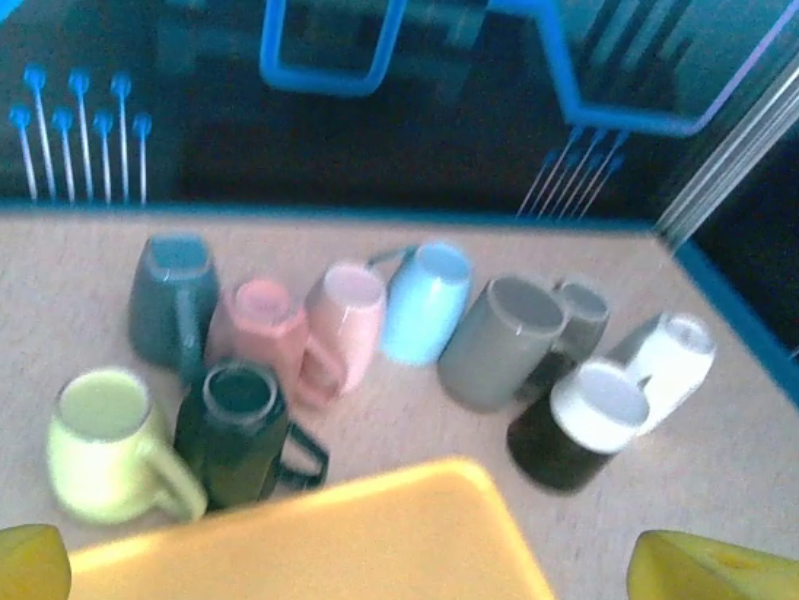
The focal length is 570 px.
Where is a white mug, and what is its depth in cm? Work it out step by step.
Position in the image: (667, 365)
Endpoints: (630, 334), (687, 397)
Size in the image = sqrt((687 - 630)^2 + (397 - 334)^2) = 85 px
Physical size ≈ 7.6 cm
Depth = focal length * physical size / size in the image = 570 * 7.6 / 85 = 51.0 cm
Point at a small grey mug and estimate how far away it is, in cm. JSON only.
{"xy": [582, 314], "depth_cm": 51.8}
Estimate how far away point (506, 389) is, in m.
0.524
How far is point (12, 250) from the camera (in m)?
0.539
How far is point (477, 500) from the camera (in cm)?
48.4
